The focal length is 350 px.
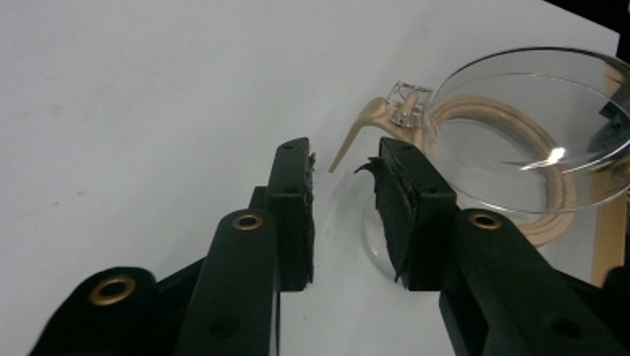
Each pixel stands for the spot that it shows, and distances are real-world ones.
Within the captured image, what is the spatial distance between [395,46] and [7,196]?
1.054 feet

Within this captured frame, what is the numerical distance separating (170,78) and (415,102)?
0.196 meters

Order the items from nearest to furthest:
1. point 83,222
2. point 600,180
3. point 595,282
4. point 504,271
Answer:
point 504,271, point 600,180, point 83,222, point 595,282

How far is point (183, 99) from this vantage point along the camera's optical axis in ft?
0.868

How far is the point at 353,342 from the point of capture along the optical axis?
20.0 cm

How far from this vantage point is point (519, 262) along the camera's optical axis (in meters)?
0.065

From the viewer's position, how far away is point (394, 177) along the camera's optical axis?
0.327 ft

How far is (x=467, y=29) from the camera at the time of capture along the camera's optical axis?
369 mm

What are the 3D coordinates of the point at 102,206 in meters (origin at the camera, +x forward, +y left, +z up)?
(0.215, 0.129, -0.017)

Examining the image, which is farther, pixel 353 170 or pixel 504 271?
pixel 353 170

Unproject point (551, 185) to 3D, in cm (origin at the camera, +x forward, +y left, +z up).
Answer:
(15.7, -10.7, -0.3)

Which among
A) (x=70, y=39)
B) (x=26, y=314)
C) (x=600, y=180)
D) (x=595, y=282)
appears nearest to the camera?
(x=600, y=180)

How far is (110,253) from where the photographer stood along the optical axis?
20.2 cm

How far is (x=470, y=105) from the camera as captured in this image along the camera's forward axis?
0.174 metres

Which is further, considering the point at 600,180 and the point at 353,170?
the point at 353,170

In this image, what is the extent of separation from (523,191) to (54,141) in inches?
10.97

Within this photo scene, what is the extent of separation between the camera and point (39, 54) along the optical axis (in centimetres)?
26.4

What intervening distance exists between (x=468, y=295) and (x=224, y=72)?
0.857ft

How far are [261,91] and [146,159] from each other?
0.101 metres

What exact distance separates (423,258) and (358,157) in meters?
0.181

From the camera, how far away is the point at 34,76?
0.254 meters

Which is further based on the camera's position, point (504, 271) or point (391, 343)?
point (391, 343)

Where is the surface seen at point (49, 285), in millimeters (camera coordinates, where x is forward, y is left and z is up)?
(189, 142, -58)
